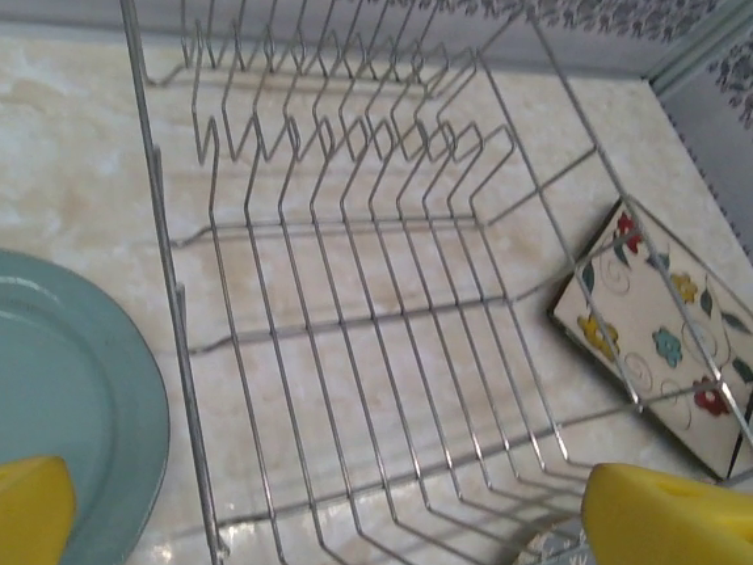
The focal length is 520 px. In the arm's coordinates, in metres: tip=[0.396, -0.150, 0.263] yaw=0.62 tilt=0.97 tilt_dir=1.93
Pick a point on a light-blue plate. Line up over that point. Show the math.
Light-blue plate: at (19, 372)
Where the gripper would land: (205, 524)
Gap right in the image ≈ -0.101 m
Gap up in the image ≈ 0.082 m
Image right, in the arm's axes = (cos(yaw), sin(yaw)) = (cos(0.62), sin(0.62)) = (0.814, 0.581)
Image up, in the arm's axes = (-sin(yaw), cos(yaw)) = (-0.581, 0.814)
Move = gap right × image right + gap up × image up = -0.101 × (0.814, 0.581) + 0.082 × (-0.581, 0.814) = (-0.130, 0.008) m
Target = tip + move = (0.396, -0.150) + (-0.130, 0.008) = (0.266, -0.142) m
Length of the move = √((-0.130)² + 0.008²) = 0.130 m
Lined up already (within 0.02 m)? 0.130 ≥ 0.02, so no
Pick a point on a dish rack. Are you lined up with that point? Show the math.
Dish rack: at (163, 241)
Where the gripper would land: (205, 524)
Gap right in the image ≈ -0.036 m
Gap up in the image ≈ 0.127 m
Image right, in the arm's axes = (cos(yaw), sin(yaw)) = (cos(0.62), sin(0.62)) = (0.814, 0.581)
Image up, in the arm's axes = (-sin(yaw), cos(yaw)) = (-0.581, 0.814)
Move = gap right × image right + gap up × image up = -0.036 × (0.814, 0.581) + 0.127 × (-0.581, 0.814) = (-0.103, 0.082) m
Target = tip + move = (0.396, -0.150) + (-0.103, 0.082) = (0.293, -0.068) m
Length of the move = √((-0.103)² + 0.082²) = 0.132 m
Lined up (within 0.02 m)? 0.132 ≥ 0.02, so no
